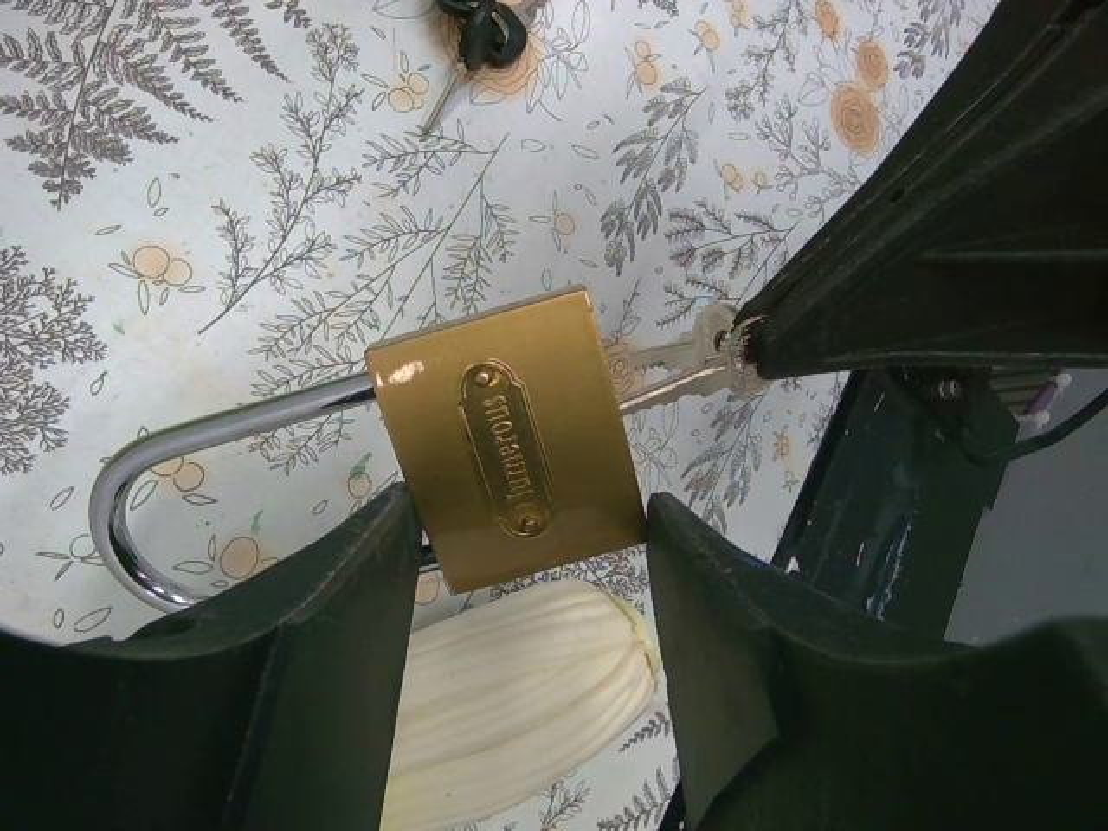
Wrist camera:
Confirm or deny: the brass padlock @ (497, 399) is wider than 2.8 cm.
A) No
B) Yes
B) Yes
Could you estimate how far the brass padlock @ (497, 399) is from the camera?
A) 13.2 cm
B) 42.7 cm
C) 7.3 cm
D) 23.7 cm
A) 13.2 cm
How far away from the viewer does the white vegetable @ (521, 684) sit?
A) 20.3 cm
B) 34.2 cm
A) 20.3 cm
